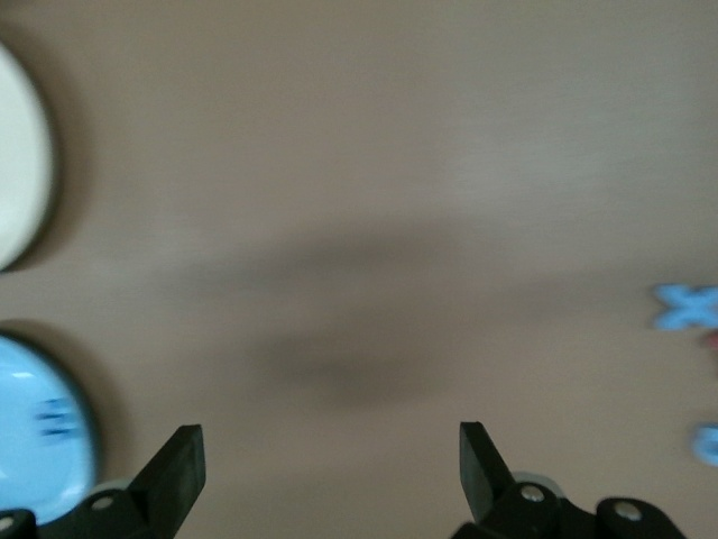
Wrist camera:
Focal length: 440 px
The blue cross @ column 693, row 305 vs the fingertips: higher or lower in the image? Higher
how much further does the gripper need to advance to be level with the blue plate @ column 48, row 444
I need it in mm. 192 millimeters
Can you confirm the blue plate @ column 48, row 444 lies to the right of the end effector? No
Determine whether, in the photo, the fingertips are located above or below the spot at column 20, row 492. Above
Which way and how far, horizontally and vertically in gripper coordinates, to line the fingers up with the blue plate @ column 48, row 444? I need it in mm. 252 millimeters to the left, 109 millimeters down
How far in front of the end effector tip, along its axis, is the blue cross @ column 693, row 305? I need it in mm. 96 millimeters
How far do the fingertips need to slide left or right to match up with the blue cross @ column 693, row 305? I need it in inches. 8.3 inches to the right
